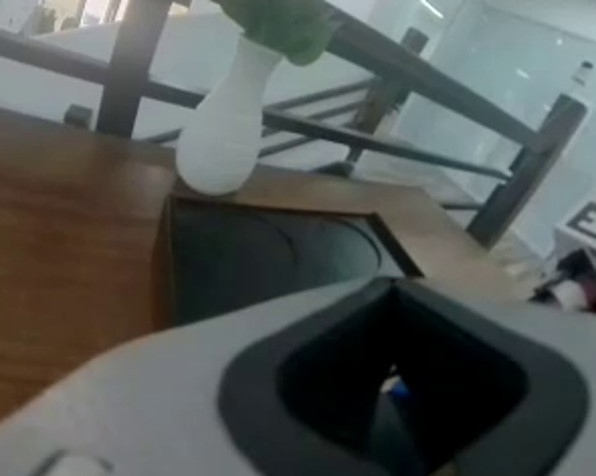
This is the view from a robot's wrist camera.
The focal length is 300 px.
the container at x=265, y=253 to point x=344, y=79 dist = 234.9 centimetres
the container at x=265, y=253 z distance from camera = 28.4 centimetres
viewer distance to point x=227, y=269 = 25.3 centimetres
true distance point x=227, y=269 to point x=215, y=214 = 5.9 centimetres
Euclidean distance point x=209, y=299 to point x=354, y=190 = 43.8 centimetres
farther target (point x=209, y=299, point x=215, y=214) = point x=215, y=214
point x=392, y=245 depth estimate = 36.7 centimetres
